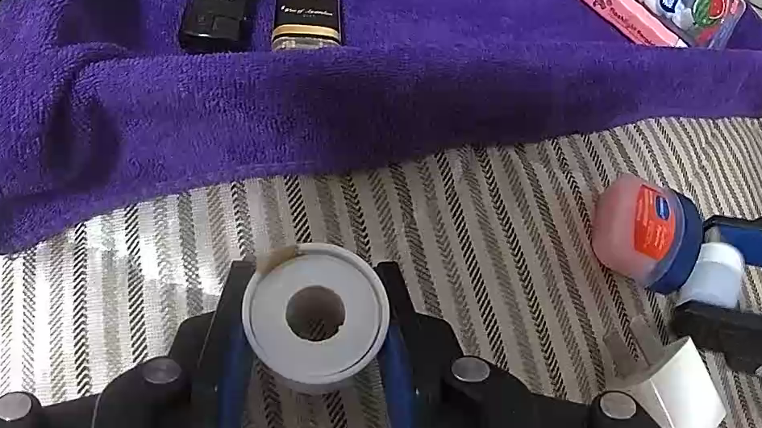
Give your best guess for how wide the white tape roll @ (314, 313) is. Reply in plain English. -> About 29 mm, judging by the image.
What's the depth of the white tape roll @ (314, 313) in this frame? Reply in plain English. -> Its depth is about 104 mm.
I want to know how far the purple towel @ (77, 109) is from the camera. Reply in plain English. -> 109 mm, roughly.
